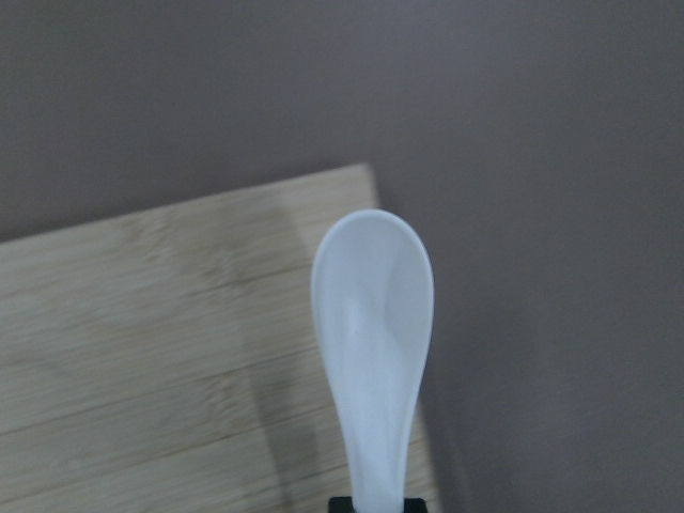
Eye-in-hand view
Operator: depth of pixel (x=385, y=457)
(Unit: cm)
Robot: 14.4 cm
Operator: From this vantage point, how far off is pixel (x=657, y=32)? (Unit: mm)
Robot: 241 mm
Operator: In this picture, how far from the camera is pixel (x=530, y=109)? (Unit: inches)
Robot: 8.9 in
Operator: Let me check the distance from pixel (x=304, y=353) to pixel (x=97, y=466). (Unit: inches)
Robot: 3.2 in
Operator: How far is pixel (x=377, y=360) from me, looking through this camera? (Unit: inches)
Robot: 6.1 in
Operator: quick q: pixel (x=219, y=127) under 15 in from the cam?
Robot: yes
